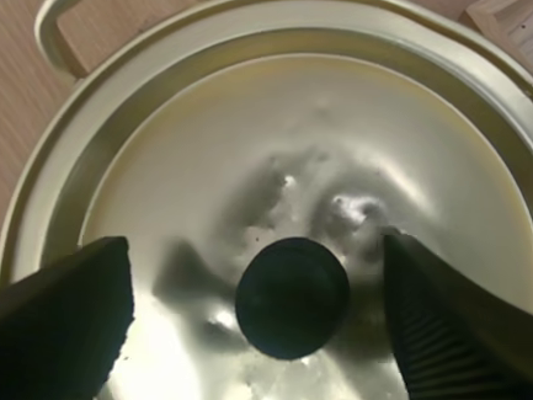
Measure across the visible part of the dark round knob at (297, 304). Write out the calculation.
True span: about 2.4 cm
Edges: (252, 260), (330, 337)
Apparent span = sqrt((330 - 252)^2 + (337 - 260)^2) = 110 px
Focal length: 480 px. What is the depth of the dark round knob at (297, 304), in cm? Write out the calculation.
Distance = focal length * true span / apparent span = 480 * 2.4 / 110 = 10.5 cm
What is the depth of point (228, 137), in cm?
14.3
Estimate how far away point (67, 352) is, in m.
0.090
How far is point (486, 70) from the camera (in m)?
0.135
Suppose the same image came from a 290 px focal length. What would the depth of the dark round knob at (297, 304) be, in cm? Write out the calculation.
Distance = focal length * true span / apparent span = 290 * 2.4 / 110 = 6.3 cm
